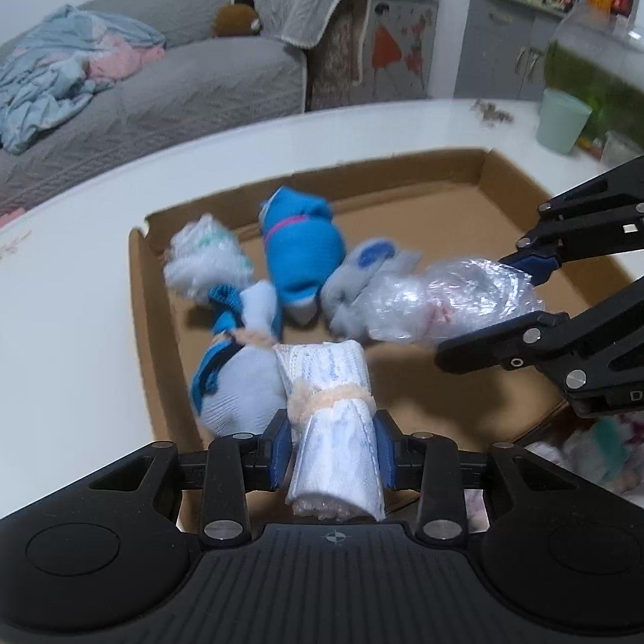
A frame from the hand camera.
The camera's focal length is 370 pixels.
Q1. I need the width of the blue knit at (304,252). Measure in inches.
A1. approximately 1.9 inches

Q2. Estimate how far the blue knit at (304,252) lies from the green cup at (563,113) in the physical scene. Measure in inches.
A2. approximately 17.4 inches

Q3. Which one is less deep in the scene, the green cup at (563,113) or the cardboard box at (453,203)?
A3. the cardboard box

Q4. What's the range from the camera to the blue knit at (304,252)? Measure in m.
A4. approximately 0.217 meters

